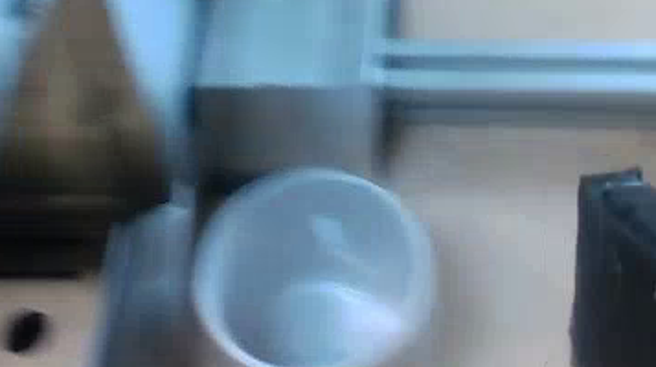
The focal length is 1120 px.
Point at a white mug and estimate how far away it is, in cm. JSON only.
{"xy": [311, 279], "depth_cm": 44.4}
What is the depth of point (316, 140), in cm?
48.0
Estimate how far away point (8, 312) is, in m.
0.43
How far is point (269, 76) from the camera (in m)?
0.46
